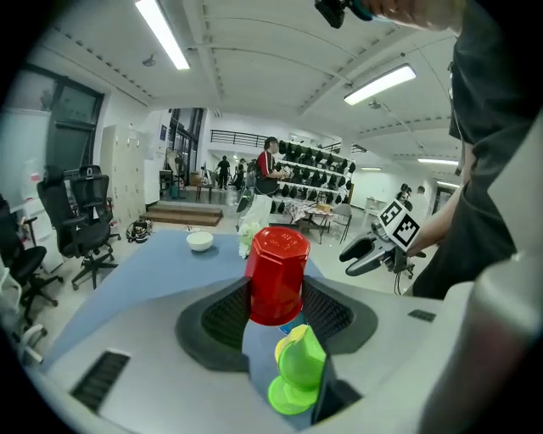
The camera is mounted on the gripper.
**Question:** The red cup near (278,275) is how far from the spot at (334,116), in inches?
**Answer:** 147.7 in

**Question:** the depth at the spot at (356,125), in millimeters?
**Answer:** 2600 mm

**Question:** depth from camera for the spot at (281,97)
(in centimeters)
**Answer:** 223.8 cm

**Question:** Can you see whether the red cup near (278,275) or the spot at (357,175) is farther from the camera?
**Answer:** the spot at (357,175)

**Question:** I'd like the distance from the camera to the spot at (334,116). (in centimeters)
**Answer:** 249.6 cm

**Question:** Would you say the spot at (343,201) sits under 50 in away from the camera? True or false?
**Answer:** false

